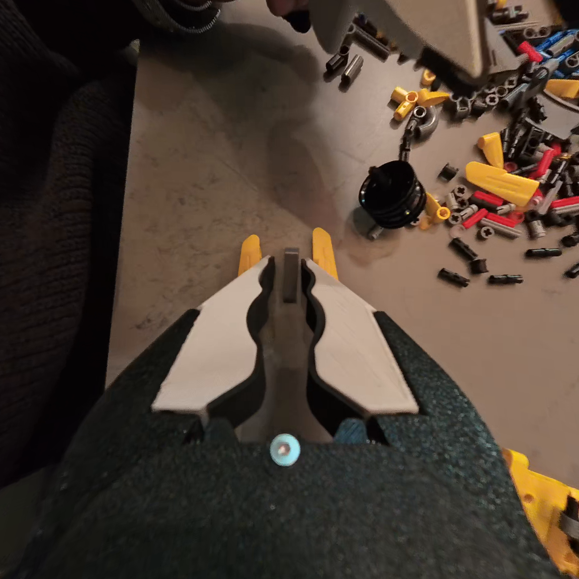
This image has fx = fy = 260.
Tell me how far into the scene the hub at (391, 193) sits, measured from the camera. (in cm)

13.3

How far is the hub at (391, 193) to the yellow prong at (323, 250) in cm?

4.7

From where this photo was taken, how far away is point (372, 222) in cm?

16.0

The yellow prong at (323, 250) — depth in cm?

15.4

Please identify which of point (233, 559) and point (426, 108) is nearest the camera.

point (233, 559)

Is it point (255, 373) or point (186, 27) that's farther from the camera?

point (186, 27)

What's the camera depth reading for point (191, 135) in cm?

17.2

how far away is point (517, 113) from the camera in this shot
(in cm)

15.5

